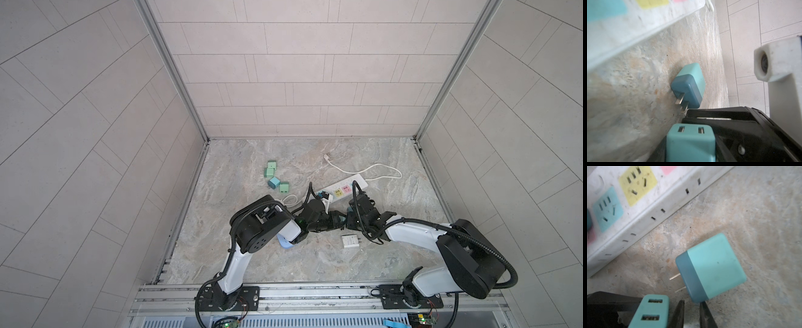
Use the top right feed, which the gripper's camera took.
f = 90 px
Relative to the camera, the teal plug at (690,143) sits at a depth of 0.070 m.
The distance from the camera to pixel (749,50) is 0.474 m.
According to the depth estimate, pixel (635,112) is 0.068 m from the camera.
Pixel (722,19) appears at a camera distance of 0.490 m.
